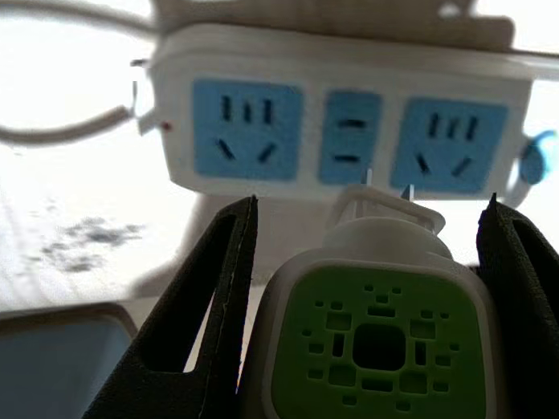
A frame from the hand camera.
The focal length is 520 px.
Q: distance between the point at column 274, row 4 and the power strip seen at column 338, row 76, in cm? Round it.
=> approximately 4 cm
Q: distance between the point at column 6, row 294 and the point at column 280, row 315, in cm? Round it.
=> approximately 21 cm
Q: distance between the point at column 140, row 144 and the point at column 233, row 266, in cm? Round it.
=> approximately 13 cm
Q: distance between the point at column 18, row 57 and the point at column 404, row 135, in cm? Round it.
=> approximately 14 cm
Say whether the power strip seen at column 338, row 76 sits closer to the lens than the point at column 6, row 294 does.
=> yes
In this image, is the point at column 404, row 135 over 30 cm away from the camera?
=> no
